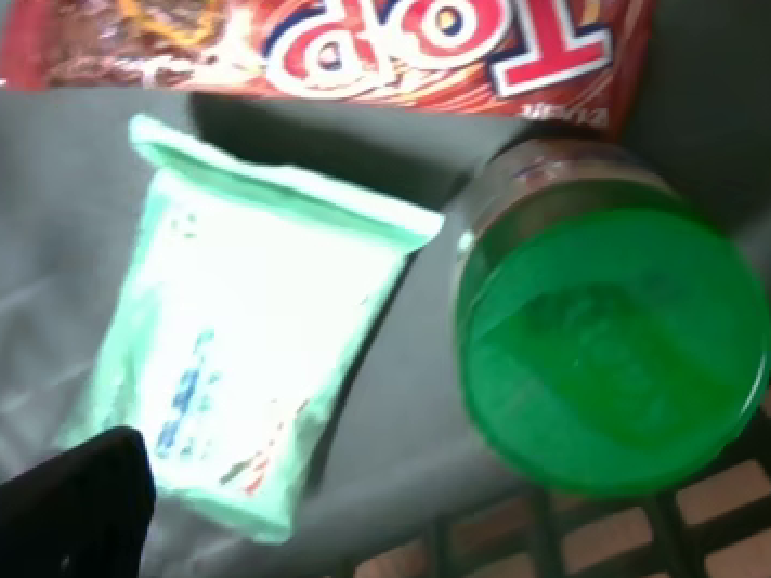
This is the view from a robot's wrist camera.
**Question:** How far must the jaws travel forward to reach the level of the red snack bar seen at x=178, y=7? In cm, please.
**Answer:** approx. 11.9 centimeters

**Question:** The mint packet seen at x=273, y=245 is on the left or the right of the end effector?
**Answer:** left

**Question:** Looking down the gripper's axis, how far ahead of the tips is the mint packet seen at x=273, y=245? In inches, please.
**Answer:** approx. 4.0 inches

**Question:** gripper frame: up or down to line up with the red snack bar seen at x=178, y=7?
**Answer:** up

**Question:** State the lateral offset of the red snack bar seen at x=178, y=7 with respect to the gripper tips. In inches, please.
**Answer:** 3.1 inches to the left

